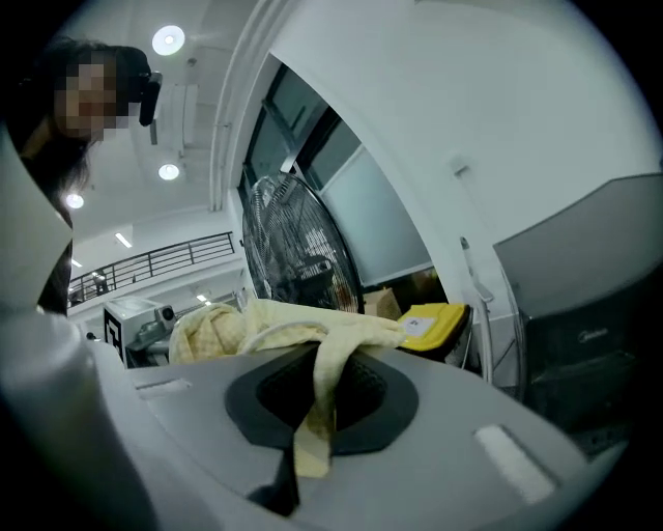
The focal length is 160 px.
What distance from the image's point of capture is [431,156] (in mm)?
648

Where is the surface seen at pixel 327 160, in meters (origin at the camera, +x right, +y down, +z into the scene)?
(0.003, -1.187, 1.654)

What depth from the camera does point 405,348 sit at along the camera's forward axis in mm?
695

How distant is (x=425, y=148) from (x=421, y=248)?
2.429 ft

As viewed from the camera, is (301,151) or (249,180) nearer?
(301,151)

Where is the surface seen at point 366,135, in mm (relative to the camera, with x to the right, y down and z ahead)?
(256, -834, 857)

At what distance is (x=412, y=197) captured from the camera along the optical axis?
79.4 centimetres

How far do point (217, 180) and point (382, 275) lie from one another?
15.417 feet

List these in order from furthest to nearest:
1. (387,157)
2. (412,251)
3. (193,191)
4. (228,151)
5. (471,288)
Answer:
(193,191), (228,151), (412,251), (387,157), (471,288)

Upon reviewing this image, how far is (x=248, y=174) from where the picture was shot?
3.240m

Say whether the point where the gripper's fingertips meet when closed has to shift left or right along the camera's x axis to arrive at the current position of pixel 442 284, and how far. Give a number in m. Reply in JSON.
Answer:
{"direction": "right", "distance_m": 0.680}

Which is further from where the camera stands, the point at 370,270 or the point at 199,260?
the point at 199,260

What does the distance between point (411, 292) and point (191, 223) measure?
5.665 meters

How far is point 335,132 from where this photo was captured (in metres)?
1.446

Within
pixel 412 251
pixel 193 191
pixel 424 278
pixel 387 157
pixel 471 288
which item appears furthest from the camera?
pixel 193 191

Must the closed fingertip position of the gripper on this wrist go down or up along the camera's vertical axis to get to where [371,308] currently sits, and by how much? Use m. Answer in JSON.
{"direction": "down", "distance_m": 0.295}

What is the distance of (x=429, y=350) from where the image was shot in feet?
1.901

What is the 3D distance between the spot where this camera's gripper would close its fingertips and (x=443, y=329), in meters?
0.802

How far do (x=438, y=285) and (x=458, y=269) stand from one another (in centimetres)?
78.6

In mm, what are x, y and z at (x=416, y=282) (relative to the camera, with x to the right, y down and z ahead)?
(904, 219, 1447)

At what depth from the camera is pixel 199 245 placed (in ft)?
12.337

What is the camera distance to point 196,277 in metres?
3.423

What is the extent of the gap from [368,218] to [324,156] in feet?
3.194

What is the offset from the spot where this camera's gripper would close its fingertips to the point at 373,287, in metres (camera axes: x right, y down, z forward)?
(0.505, 0.238, 1.537)

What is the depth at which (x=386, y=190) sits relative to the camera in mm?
1209

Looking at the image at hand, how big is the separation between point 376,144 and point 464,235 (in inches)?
29.57

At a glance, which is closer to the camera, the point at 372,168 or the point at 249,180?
the point at 372,168
